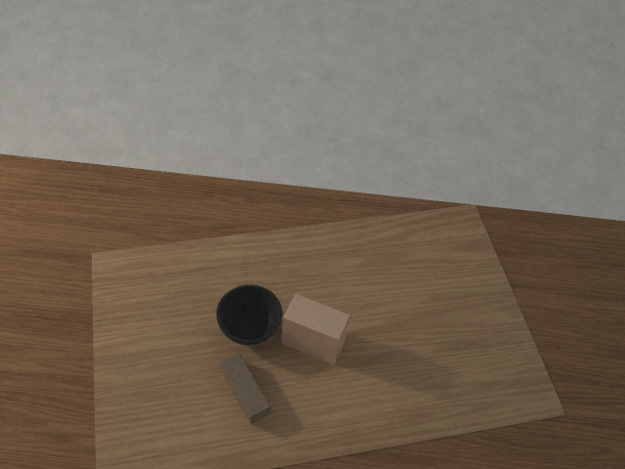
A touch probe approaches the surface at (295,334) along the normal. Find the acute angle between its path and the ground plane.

0°

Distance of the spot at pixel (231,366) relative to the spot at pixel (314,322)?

130 mm

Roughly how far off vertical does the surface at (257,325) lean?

90°

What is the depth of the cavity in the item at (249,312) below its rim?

40 mm

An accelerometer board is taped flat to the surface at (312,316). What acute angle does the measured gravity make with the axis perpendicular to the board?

0°

